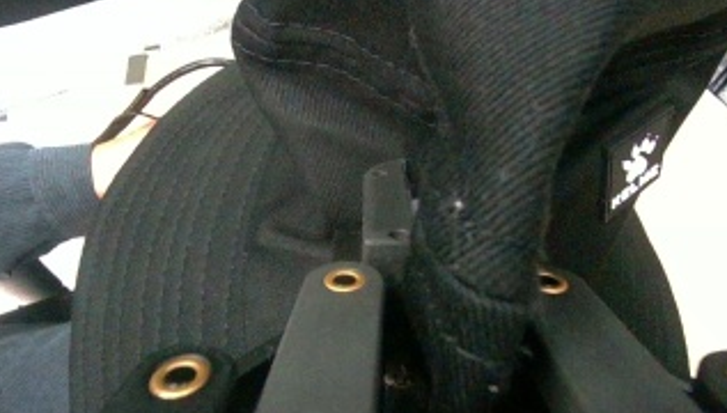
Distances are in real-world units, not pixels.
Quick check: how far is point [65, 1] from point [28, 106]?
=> 0.323 metres.
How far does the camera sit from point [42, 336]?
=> 0.464 metres.
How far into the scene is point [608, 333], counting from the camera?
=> 0.066 metres.
